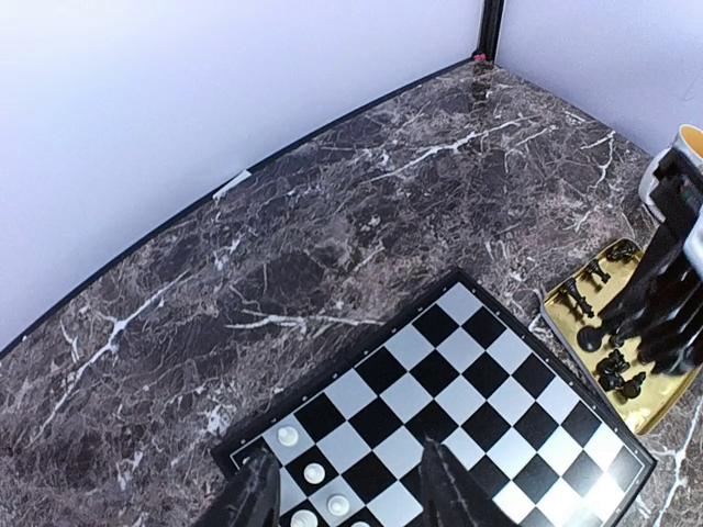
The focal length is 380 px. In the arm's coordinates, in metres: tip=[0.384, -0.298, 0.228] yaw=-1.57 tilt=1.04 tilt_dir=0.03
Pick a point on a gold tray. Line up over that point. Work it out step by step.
Gold tray: at (640, 412)
Where the gripper would land: (365, 486)
Error right in the image ≈ 0.269 m
Error up in the image ≈ 0.025 m
Image right, in the arm's axes = (cos(yaw), sin(yaw)) = (cos(-1.57), sin(-1.57)) = (0.001, -1.000)
Image up, in the arm's axes = (-sin(yaw), cos(yaw)) = (1.000, 0.001)
Move = error right · image right + error up · image up = 0.269 · (0.001, -1.000) + 0.025 · (1.000, 0.001) = (0.025, -0.269) m
Goal = tip + move = (0.384, -0.298) + (0.025, -0.269) = (0.409, -0.567) m
Length of the move = √(0.025² + (-0.269)²) = 0.270 m
Lined up already (within 0.02 m)? 0.270 ≥ 0.02, so no
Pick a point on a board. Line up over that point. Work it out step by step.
Board: at (455, 373)
Where the gripper would land: (365, 486)
Error right in the image ≈ 0.078 m
Error up in the image ≈ 0.087 m
Image right, in the arm's axes = (cos(yaw), sin(yaw)) = (cos(-1.57), sin(-1.57)) = (0.001, -1.000)
Image up, in the arm's axes = (-sin(yaw), cos(yaw)) = (1.000, 0.001)
Move = error right · image right + error up · image up = 0.078 · (0.001, -1.000) + 0.087 · (1.000, 0.001) = (0.087, -0.078) m
Goal = tip + move = (0.384, -0.298) + (0.087, -0.078) = (0.471, -0.376) m
Length of the move = √(0.087² + (-0.078)²) = 0.117 m
Lined up already (within 0.02 m)? 0.117 ≥ 0.02, so no
